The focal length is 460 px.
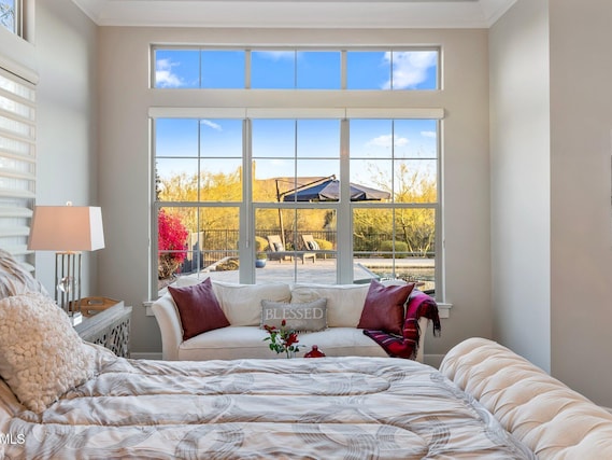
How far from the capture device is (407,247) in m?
4.38

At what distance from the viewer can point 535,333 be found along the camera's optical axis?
11.5ft

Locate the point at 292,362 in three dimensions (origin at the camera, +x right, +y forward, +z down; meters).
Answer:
(-0.06, 1.90, 0.55)

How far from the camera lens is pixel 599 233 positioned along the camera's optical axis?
125 inches

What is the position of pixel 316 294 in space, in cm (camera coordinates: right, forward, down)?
(9, 392, 55)

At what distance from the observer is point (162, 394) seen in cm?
150

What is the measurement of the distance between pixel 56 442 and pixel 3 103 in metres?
2.41

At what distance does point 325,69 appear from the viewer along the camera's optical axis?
434 centimetres

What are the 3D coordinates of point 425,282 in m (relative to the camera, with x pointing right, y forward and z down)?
(1.13, 4.40, 0.50)

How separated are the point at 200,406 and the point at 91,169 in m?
3.25

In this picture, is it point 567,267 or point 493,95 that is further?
point 493,95

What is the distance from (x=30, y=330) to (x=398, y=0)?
393cm

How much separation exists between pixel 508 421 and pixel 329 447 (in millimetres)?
531

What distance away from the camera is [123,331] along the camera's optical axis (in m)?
3.18

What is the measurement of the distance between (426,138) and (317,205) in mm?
1214

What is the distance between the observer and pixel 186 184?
429cm

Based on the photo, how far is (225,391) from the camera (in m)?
1.54

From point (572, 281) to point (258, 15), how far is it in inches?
132

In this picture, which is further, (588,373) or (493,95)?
(493,95)

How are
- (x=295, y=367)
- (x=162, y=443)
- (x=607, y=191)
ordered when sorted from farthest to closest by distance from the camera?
(x=607, y=191)
(x=295, y=367)
(x=162, y=443)

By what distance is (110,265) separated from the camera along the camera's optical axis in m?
4.16

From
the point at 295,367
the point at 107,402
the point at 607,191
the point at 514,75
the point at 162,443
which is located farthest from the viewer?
the point at 514,75
